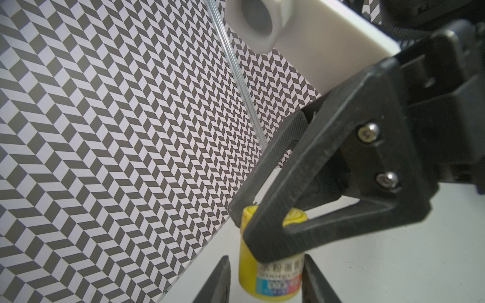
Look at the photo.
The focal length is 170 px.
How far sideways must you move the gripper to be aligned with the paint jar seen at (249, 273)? 0.004 m left
